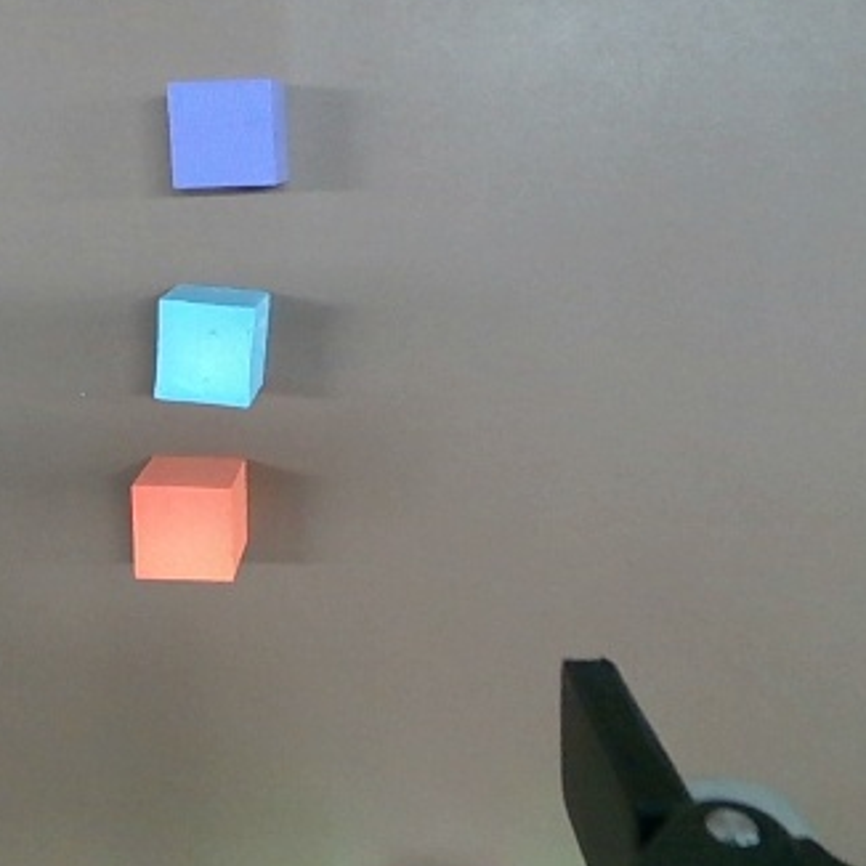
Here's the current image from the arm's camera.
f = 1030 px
### If a hand at the photo's centre retreats from the orange block at pixel (189, 500), does it go left or right?
a: right b: left
a

### Treating the image as a 2D array with row 0 at the bottom, is the orange block at pixel (189, 500) in a lower-numbered row than the blue block at pixel (211, 328)?
a: yes b: no
a

